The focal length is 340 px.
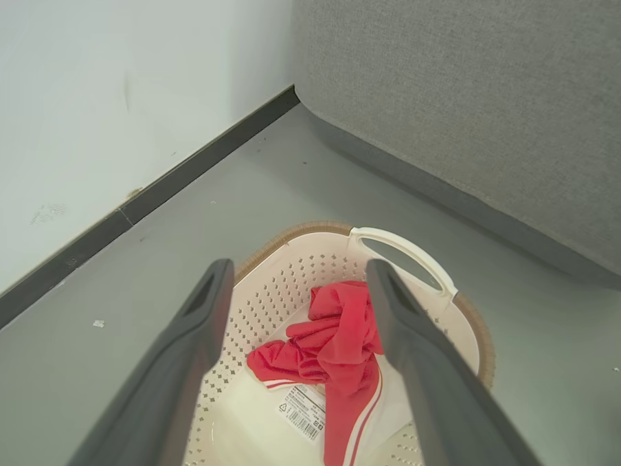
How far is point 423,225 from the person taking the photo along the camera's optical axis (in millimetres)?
509

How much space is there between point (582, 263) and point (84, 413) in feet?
1.890

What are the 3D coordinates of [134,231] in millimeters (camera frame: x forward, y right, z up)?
(531, -285, 3)

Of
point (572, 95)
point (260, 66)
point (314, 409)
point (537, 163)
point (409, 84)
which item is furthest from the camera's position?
point (260, 66)

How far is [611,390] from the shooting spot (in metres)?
0.383

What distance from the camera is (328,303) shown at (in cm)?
35.1

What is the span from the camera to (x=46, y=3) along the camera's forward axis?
0.983 ft

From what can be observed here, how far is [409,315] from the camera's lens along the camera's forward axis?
3.09 inches

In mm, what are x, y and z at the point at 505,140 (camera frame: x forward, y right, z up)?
(295, 176, 84)

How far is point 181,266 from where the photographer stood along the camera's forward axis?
0.495m

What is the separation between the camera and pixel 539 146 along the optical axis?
0.279 metres

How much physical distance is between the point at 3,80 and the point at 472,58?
1.480ft

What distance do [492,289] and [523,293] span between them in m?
0.040

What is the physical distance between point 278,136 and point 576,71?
480 millimetres

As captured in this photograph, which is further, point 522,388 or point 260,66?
point 260,66

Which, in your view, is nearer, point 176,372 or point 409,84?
point 176,372

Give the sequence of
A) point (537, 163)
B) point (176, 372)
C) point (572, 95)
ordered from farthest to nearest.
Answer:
point (537, 163), point (572, 95), point (176, 372)

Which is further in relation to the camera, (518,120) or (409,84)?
(409,84)

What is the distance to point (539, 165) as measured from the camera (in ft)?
0.944

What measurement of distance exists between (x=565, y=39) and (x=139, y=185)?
534 millimetres

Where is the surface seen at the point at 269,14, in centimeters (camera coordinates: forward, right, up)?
(50.0, -6.4, 34.2)

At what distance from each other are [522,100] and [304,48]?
0.250m

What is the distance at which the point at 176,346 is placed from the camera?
0.232 ft
